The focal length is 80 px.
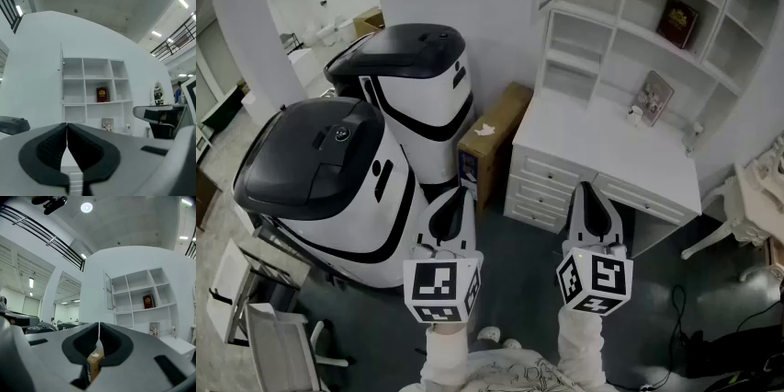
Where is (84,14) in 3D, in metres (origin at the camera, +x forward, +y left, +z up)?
(3.159, 0.330, 4.448)

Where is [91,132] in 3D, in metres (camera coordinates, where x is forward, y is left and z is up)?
(0.091, 0.005, -0.038)

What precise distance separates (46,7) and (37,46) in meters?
3.827

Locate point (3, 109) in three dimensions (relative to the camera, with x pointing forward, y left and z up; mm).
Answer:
(795, 1463, -286)

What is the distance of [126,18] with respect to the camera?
12.581ft

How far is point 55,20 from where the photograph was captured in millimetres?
1263

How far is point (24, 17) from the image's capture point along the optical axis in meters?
0.959

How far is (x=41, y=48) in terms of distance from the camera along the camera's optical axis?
43.55 inches

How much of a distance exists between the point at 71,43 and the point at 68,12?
378.3cm

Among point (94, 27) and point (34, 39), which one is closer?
point (34, 39)

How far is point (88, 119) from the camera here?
128.3cm

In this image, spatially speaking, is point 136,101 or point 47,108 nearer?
point 47,108

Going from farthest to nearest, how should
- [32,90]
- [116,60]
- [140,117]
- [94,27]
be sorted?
[94,27] → [116,60] → [32,90] → [140,117]

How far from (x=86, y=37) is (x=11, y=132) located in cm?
194.7

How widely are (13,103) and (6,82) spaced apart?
422 mm

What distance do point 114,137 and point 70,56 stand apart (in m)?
1.505

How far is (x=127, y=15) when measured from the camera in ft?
12.086

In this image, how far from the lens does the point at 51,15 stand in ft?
4.072

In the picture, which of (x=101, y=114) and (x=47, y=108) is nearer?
(x=47, y=108)

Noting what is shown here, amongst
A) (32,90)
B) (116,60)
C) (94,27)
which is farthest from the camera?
(94,27)

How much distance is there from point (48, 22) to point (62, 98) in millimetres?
1935

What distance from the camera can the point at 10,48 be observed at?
85.2cm

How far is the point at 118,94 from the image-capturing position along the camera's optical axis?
4.901 feet
